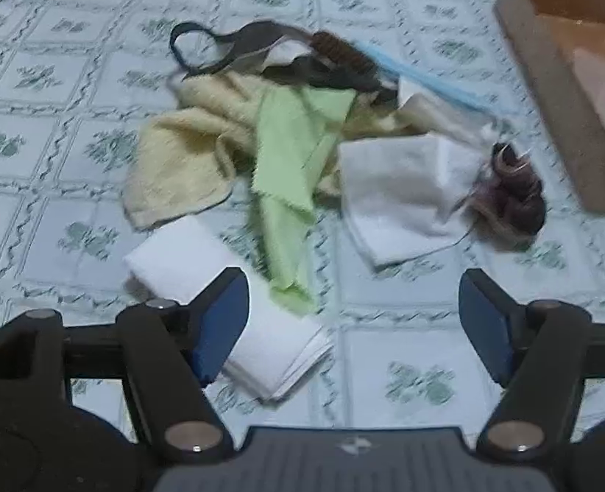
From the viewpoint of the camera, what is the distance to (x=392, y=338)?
1.035 ft

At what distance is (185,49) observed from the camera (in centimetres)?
47.6

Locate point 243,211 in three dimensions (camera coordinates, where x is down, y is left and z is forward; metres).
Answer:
(-0.023, 0.040, 0.366)

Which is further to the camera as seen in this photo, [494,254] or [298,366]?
[494,254]

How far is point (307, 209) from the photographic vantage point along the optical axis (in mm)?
347

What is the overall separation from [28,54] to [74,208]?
21.1 cm

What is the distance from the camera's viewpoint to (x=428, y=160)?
340 millimetres

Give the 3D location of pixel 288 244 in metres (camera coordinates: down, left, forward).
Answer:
(-0.001, 0.009, 0.338)

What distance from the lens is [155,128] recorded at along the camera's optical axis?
14.13 inches

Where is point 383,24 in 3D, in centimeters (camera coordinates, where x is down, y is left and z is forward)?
(-23.2, -8.4, 54.1)

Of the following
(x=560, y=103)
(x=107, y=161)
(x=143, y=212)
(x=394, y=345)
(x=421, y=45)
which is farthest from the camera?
(x=421, y=45)

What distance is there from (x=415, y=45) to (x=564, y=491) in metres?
0.525

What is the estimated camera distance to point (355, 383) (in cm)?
29.8

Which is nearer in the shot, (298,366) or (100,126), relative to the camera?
(298,366)

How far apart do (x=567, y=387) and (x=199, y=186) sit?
32.2cm

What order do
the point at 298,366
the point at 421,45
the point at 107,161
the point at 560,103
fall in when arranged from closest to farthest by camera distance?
1. the point at 298,366
2. the point at 107,161
3. the point at 560,103
4. the point at 421,45

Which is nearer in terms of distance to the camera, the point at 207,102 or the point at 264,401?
the point at 264,401

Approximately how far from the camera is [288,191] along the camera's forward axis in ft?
1.130

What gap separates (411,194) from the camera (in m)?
0.353

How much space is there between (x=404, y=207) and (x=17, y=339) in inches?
11.68

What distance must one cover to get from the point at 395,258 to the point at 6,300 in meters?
0.246

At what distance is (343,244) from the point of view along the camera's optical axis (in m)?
0.355

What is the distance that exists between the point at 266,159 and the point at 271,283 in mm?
78
